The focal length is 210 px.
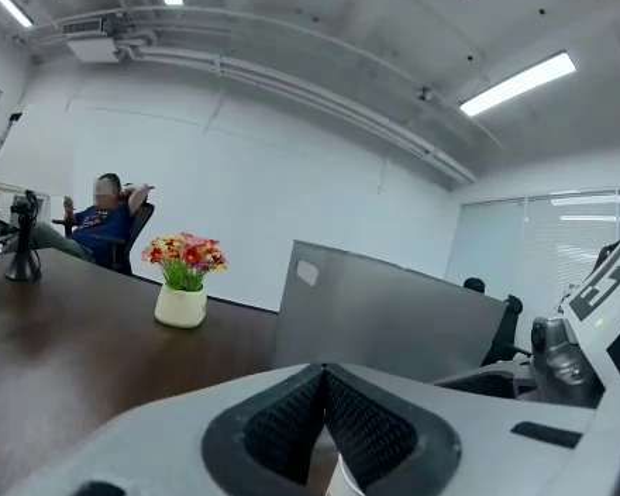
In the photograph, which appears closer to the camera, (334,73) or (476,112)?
(476,112)

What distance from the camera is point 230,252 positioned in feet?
8.31

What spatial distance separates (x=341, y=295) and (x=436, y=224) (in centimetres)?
352.1

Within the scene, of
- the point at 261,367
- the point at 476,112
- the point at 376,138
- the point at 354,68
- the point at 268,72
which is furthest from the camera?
the point at 376,138

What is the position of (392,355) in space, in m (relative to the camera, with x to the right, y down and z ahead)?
(0.082, 0.107, 0.187)

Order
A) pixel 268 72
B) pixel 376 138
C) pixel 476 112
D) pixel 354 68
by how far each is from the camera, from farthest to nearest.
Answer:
pixel 376 138
pixel 354 68
pixel 268 72
pixel 476 112

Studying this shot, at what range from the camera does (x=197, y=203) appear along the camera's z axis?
2.42 metres

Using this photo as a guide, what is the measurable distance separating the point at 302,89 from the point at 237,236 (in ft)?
6.22

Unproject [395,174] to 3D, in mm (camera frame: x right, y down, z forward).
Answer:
(1264, -1122, 2963)

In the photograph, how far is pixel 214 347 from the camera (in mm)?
363

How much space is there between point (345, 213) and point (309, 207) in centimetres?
50.4

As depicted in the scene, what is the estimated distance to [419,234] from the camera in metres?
3.02

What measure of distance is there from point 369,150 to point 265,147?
1.47 metres

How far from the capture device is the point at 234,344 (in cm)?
39.8

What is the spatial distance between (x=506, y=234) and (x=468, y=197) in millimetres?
945

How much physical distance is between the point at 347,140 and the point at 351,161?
322 mm

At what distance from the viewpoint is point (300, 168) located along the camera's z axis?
8.789ft

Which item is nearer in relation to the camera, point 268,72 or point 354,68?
point 268,72

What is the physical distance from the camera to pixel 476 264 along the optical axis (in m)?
2.41

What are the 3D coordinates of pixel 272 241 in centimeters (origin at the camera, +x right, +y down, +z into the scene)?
(-46.8, -8.1, 264.0)

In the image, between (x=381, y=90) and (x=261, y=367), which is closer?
(x=261, y=367)

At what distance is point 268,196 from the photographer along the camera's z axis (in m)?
2.60

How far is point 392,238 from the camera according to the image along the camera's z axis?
294.8cm
